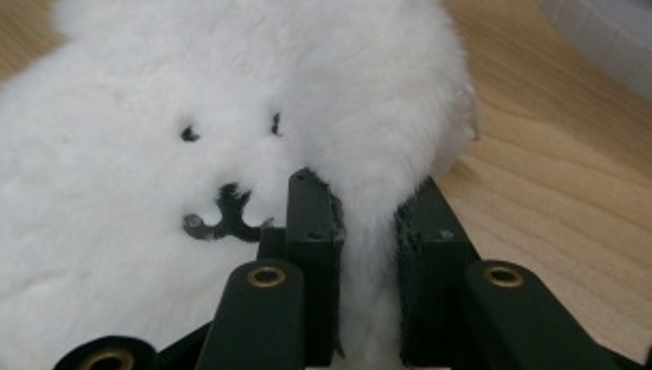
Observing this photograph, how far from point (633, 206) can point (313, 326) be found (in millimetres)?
91

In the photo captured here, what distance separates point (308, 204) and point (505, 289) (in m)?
0.037

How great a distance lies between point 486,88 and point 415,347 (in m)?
0.091

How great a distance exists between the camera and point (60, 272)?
11.5 cm

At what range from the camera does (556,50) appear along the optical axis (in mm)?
144

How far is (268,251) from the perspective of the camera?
0.273 feet

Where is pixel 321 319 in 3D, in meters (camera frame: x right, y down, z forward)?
(-0.001, 0.022, 0.078)

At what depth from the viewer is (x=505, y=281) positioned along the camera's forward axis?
7.1 centimetres

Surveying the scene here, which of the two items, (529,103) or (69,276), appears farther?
(529,103)

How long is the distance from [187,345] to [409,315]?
1.43 inches

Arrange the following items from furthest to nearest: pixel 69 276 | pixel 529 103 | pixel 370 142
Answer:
pixel 529 103, pixel 69 276, pixel 370 142

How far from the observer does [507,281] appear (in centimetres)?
7.1

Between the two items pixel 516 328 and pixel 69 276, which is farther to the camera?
pixel 69 276

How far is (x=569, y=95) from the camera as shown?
13.5 cm

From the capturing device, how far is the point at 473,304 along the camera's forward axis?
0.220 feet

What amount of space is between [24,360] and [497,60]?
0.490 feet

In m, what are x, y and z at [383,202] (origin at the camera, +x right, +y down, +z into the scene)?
(0.011, 0.003, 0.087)

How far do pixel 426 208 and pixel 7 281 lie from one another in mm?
104

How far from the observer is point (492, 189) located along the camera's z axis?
12.5 centimetres

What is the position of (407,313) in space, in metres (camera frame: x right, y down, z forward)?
(0.014, 0.022, 0.081)

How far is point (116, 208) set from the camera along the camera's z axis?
0.125m

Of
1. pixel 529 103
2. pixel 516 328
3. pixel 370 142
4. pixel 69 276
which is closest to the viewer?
pixel 516 328

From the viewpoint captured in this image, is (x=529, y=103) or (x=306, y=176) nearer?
(x=306, y=176)
